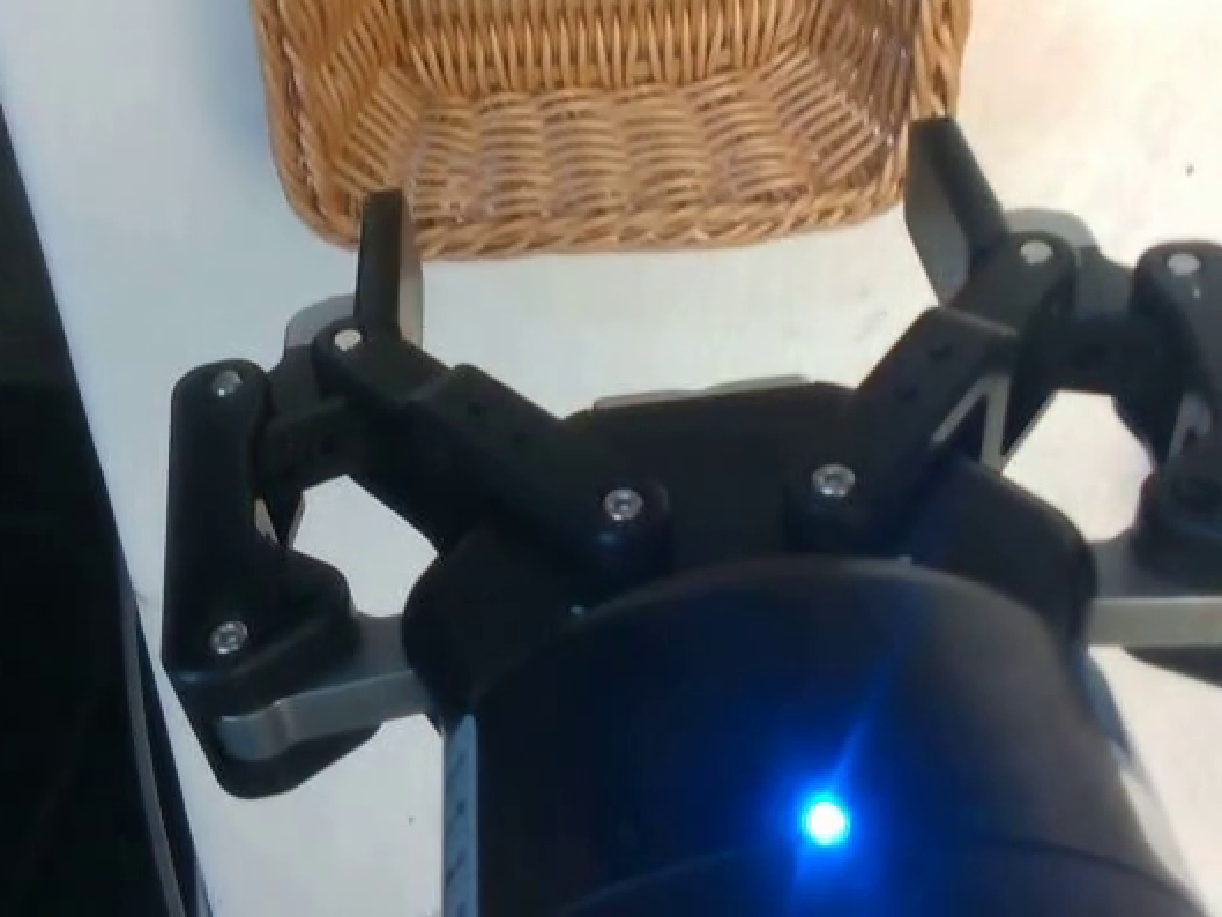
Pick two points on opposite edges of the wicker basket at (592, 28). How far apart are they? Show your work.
Real span ~ 18.9 cm
Edge pixels: (259, 32), (964, 32)
Span in pixels = 964 - 259 = 705 px
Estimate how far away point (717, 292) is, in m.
0.511
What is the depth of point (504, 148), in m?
0.440
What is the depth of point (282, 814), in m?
0.750
